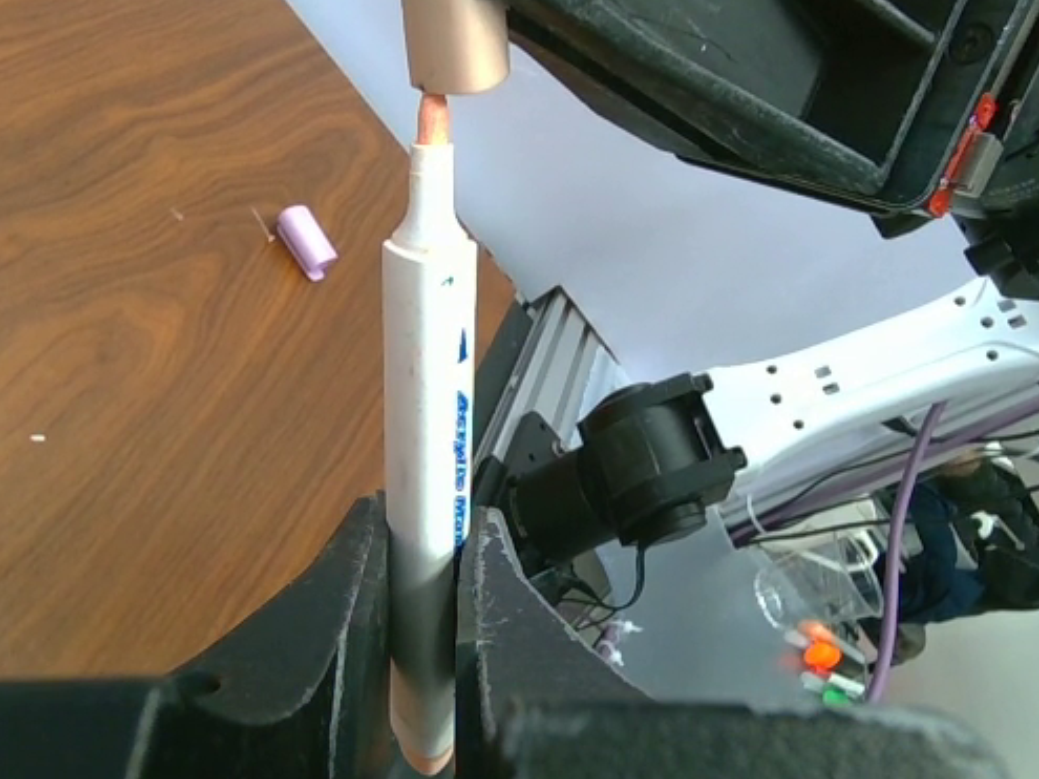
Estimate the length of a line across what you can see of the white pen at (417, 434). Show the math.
True size ≈ 1.2 cm
Edges: (385, 434), (469, 434)
Size in pixels = 469 - 385 = 84 px
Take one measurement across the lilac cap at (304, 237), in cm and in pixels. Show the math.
True size ≈ 4.2 cm
Edges: (286, 211), (326, 268)
Size in pixels = sqrt((326 - 286)^2 + (268 - 211)^2) = 70 px
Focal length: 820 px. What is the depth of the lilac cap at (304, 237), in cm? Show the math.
Depth = focal length * true size / size in pixels = 820 * 4.2 / 70 = 49.2 cm
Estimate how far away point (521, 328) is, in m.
0.700
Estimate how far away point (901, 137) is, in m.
0.128
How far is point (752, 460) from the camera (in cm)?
45.3
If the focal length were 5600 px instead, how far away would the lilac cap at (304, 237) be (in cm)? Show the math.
Depth = focal length * true size / size in pixels = 5600 * 4.2 / 70 = 336.0 cm
